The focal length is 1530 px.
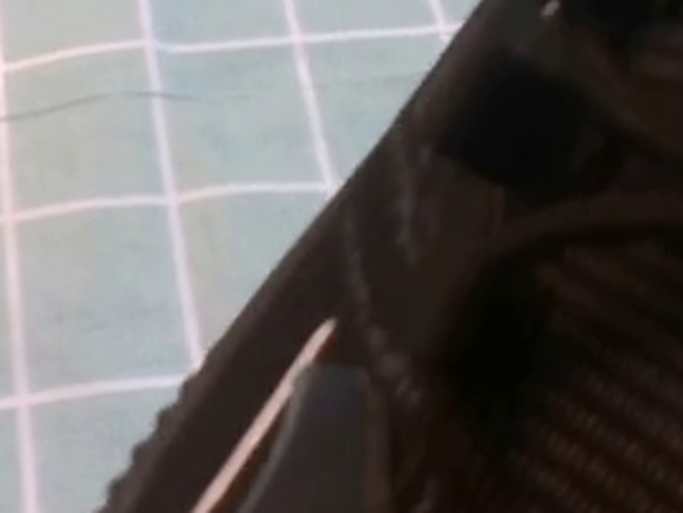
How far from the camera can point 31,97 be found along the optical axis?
377 millimetres

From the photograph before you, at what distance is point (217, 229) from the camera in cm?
36.0

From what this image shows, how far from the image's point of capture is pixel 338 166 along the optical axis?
1.224ft

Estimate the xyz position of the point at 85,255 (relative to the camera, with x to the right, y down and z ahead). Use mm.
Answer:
(-59, 0, 353)

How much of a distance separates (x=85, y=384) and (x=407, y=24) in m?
0.13

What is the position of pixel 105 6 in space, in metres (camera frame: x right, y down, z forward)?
(-0.062, -0.065, 0.395)

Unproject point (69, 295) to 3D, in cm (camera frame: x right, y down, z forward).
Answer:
(-6.2, 0.9, 34.7)

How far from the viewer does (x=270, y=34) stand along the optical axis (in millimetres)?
395

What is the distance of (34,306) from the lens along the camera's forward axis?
0.34 m

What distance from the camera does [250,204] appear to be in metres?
0.36

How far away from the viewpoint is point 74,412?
33.2cm

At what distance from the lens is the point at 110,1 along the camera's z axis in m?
0.40

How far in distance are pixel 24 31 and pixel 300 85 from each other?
0.07m

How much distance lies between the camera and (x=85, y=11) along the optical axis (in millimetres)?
394
